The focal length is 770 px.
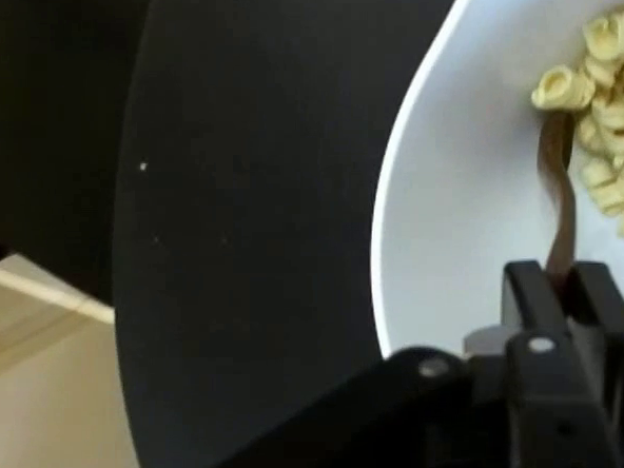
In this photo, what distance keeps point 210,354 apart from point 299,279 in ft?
0.277

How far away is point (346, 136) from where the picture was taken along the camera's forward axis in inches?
16.85

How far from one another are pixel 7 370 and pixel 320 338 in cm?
86.6

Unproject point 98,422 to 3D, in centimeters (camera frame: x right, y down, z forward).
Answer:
(-28.9, 26.0, 111.1)

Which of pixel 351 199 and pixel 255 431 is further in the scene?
pixel 255 431

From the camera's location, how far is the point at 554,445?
0.091 meters

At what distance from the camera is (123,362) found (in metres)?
0.528

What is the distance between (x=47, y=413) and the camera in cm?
112.3

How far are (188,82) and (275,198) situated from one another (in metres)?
0.080

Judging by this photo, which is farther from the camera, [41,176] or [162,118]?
[41,176]

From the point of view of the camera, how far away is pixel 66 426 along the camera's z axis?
1.103 meters

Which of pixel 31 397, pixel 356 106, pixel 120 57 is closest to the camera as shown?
pixel 356 106

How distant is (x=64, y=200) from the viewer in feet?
2.756

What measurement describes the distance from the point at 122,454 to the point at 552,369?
3.360ft

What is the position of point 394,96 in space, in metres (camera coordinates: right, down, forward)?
(0.045, -0.073, 0.412)

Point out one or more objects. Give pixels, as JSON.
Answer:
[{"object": "thin brown spoon", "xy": [559, 184]}]

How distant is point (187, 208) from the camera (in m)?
0.475

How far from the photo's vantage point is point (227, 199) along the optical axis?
0.465 m
